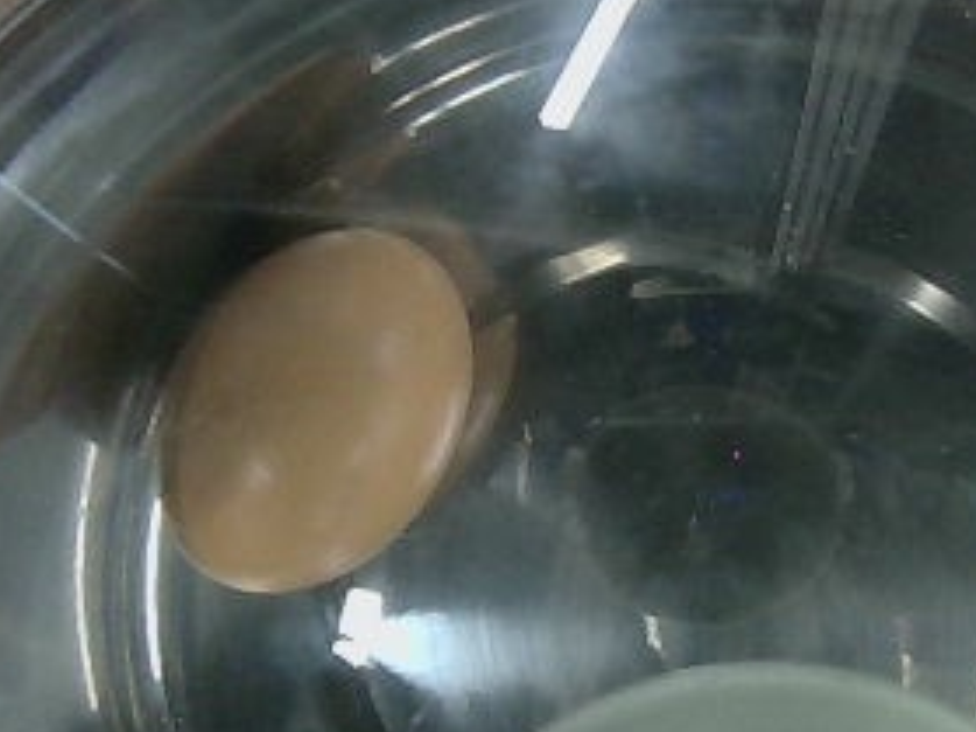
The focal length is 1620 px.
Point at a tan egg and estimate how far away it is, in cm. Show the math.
Location: (320, 390)
Endpoints: (316, 239), (316, 583)
Size in pixels = 583 − 239 = 344 px
Physical size ≈ 5.2 cm
Depth = focal length × physical size ÷ size in pixels = 1620 × 5.2 ÷ 344 = 24.5 cm
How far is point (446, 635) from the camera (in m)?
0.277
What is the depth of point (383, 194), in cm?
22.9
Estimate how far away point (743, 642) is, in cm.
27.9
